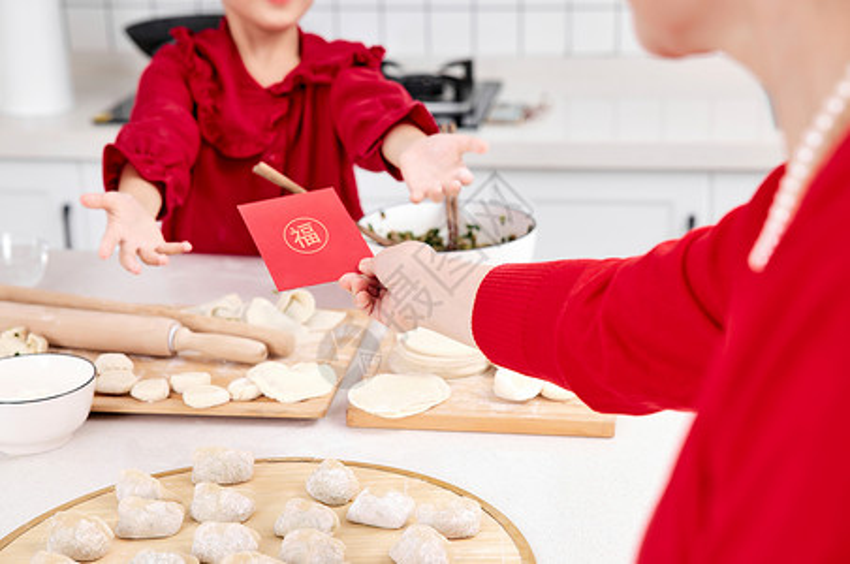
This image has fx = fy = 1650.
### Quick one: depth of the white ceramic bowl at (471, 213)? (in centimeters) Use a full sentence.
Relative to the camera, the white ceramic bowl at (471, 213) sits at a depth of 187.2 cm.

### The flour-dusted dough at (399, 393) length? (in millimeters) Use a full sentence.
Physically, the flour-dusted dough at (399, 393) is about 98 mm in length.

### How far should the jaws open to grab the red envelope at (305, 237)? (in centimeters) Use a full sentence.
The estimated width of the red envelope at (305, 237) is 9.7 cm.

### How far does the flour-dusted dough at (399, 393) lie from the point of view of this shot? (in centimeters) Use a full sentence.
From where the picture was taken, the flour-dusted dough at (399, 393) is about 158.9 cm away.

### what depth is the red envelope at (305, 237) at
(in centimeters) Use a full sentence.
The depth of the red envelope at (305, 237) is 155.4 cm.

